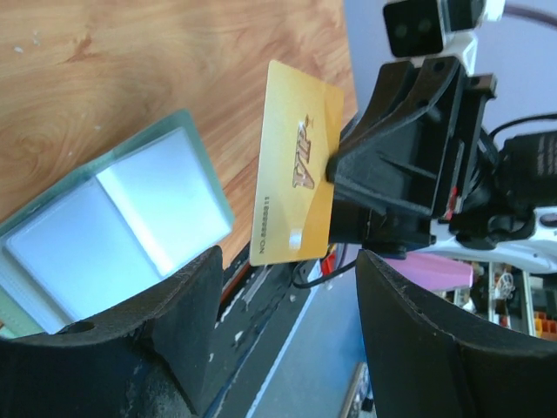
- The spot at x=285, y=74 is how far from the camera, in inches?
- 6.2 in
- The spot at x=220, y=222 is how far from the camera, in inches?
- 11.3 in
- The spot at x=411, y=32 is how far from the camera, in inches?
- 10.4 in
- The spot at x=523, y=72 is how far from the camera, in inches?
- 23.2 in
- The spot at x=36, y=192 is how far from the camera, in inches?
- 8.0 in
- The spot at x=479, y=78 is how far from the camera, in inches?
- 9.1 in
